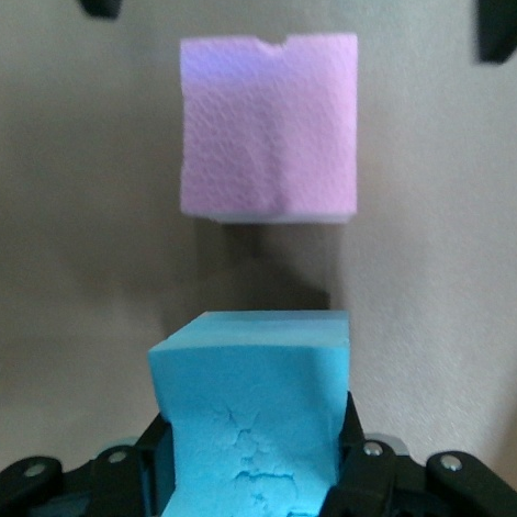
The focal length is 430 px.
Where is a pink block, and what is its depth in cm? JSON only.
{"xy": [270, 110], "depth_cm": 14.0}
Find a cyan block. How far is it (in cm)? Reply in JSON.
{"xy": [250, 384], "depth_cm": 12.3}
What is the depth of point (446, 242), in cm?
19.6
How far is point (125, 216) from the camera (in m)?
0.20
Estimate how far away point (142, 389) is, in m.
0.20
